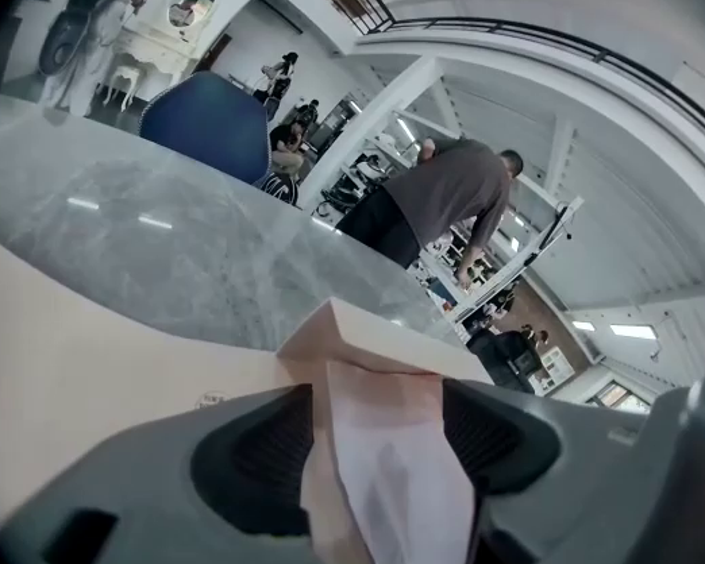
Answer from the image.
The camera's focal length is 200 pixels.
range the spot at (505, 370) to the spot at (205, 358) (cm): 133.8
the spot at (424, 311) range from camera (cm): 42.2
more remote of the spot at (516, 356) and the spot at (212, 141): spot at (516, 356)
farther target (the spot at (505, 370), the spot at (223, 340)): spot at (505, 370)
